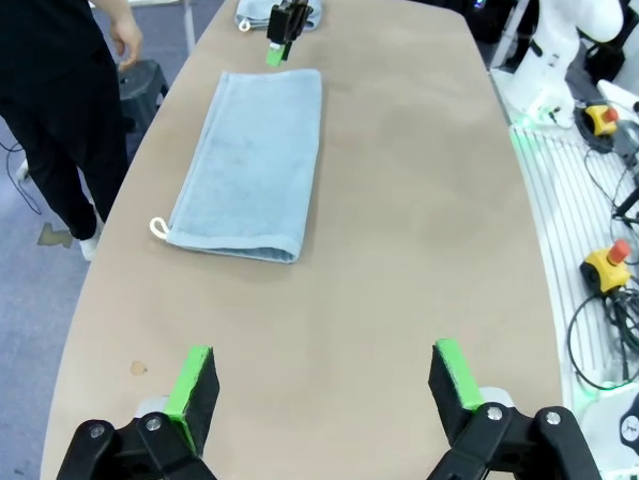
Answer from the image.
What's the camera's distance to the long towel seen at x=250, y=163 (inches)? Around 20.6 inches.
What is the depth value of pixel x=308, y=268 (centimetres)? Looks like 45.0 centimetres.
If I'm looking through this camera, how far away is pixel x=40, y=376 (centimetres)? Roughly 111.4 centimetres.
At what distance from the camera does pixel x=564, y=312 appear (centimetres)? 60.2 centimetres from the camera.
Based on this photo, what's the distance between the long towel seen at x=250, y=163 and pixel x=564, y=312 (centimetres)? Close to 59.6 centimetres.
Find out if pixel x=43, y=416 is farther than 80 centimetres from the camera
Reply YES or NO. YES
